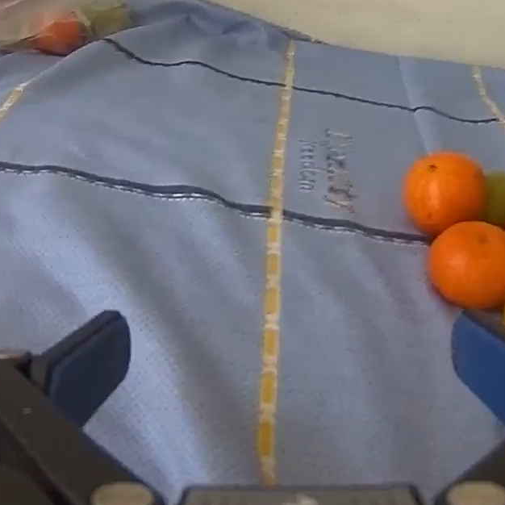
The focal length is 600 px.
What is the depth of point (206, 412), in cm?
16.8
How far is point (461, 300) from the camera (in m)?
0.228
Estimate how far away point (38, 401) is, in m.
0.080
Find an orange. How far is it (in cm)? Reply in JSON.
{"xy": [475, 260], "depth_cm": 22.6}
